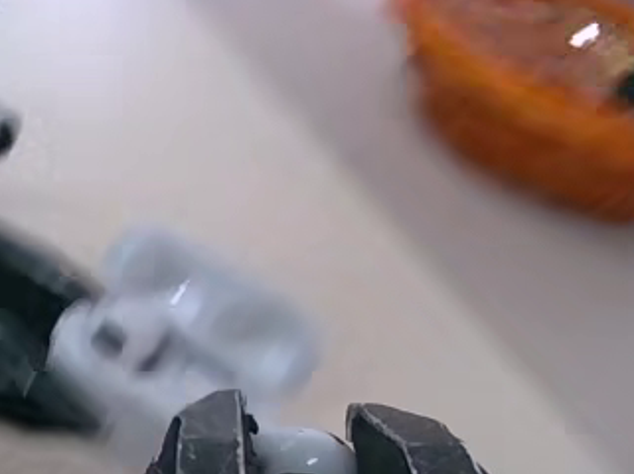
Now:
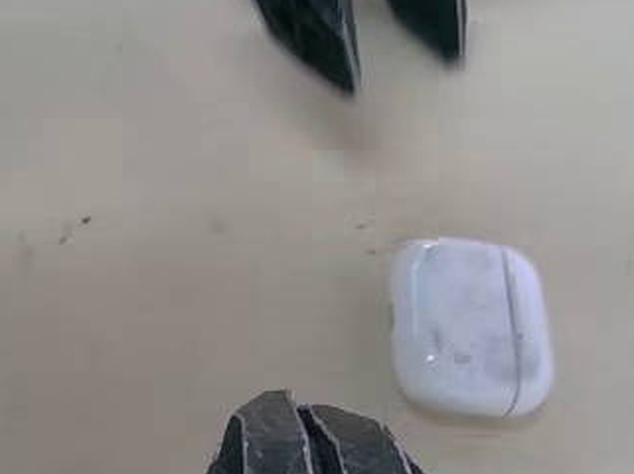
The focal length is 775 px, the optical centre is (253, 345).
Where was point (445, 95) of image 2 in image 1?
out of view
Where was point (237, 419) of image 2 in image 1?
on the gripper
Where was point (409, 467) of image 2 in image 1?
on the gripper
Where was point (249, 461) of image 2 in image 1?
on the gripper
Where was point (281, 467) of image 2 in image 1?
on the gripper
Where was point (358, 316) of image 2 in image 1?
out of view
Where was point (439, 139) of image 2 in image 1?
out of view
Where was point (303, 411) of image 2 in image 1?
on the gripper
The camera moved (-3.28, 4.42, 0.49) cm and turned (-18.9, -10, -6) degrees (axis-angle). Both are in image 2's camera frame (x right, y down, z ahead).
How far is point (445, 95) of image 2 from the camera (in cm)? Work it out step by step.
Match in image 1: out of view, so can't triangulate
Estimated depth ≈ 24.6 cm
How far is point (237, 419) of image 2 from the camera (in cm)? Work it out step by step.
Match in image 1: it moves with the camera, so can't triangulate
Estimated depth ≈ 8.1 cm
